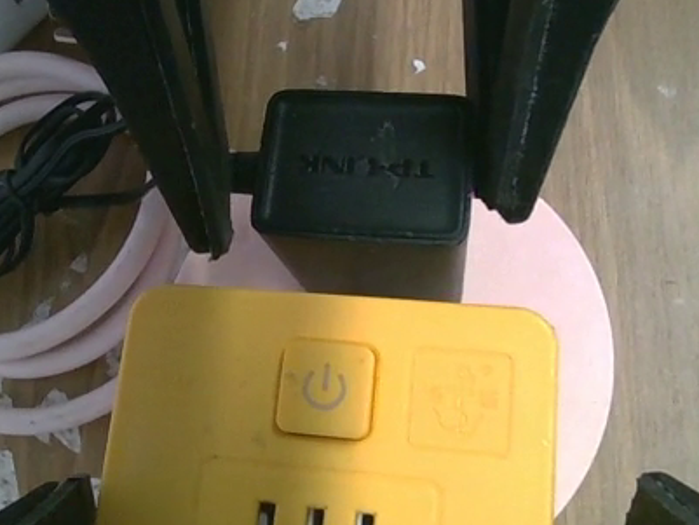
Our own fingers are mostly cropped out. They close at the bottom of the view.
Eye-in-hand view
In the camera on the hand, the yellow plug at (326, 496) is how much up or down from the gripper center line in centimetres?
up by 1.1 centimetres

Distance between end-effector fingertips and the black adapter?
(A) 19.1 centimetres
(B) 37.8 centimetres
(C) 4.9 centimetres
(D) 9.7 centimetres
C

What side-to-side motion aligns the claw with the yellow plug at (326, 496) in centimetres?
left by 0.4 centimetres

